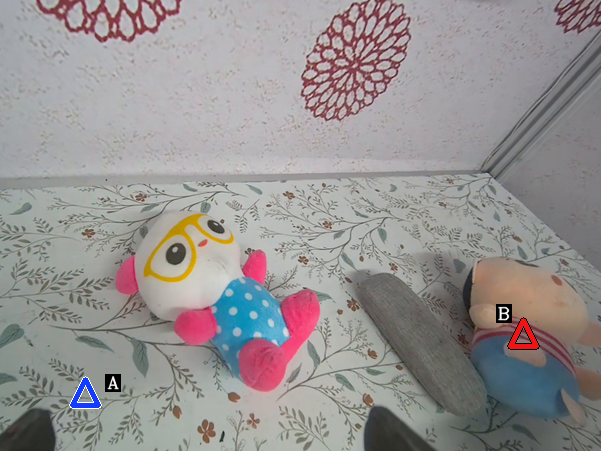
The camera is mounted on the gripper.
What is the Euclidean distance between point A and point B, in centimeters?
45 cm.
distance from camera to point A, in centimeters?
25 cm.
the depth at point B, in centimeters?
42 cm.
